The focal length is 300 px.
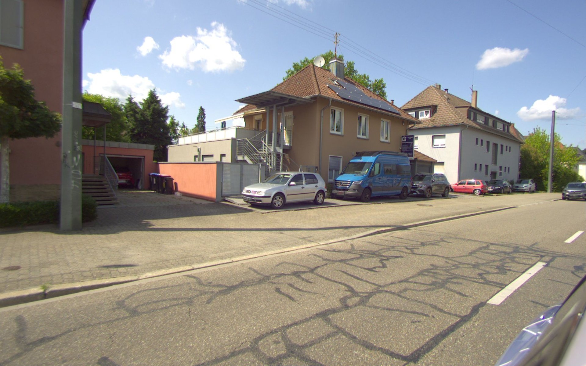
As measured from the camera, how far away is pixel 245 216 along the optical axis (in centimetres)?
1013

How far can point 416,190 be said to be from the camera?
20071 mm

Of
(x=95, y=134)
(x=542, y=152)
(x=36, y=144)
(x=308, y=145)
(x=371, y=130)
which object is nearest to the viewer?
(x=36, y=144)

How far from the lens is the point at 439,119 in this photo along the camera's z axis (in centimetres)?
3208

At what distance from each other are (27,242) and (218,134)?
1531cm

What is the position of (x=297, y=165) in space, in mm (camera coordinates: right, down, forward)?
(486, -819, 18645)

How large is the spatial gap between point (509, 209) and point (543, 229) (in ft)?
25.4

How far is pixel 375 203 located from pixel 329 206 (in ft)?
10.8

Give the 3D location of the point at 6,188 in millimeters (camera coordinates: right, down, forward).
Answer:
(-6802, 205, 7304)

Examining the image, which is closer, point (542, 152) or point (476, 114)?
point (476, 114)

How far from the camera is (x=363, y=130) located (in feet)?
67.9

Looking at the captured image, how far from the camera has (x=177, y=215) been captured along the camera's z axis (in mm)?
9773

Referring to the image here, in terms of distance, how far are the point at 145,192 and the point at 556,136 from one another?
50.1m

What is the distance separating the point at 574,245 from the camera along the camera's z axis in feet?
23.1

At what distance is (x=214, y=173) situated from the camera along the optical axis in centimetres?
1370

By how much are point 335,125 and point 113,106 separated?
1702cm

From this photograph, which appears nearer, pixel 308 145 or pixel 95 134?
pixel 308 145

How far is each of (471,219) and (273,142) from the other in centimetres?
1198

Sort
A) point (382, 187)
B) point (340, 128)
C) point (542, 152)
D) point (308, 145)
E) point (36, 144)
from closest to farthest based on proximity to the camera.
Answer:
point (36, 144) < point (382, 187) < point (308, 145) < point (340, 128) < point (542, 152)

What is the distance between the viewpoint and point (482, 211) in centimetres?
1390

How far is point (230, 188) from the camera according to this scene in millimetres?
14138

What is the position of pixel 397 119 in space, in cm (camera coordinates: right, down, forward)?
(823, -441, 2297)

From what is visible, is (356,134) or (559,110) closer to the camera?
(356,134)
